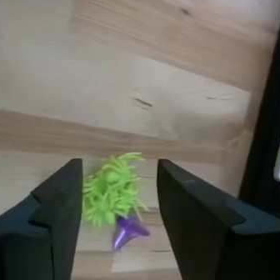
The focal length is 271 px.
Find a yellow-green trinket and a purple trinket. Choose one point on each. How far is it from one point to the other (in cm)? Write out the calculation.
Yellow-green trinket: pixel (114, 186), depth ≈ 15.5 cm
Purple trinket: pixel (128, 229), depth ≈ 16.5 cm
Difference across the image ≈ 3.0 cm
Depth difference = 16.5 − 15.5 = 1.0 cm
Straight-line distance = √(difference across the image² + depth difference²) = √(3.0² + 1.0²) = 3.2 cm
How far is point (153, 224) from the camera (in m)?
0.172
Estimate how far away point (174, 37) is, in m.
0.158
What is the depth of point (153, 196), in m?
0.169
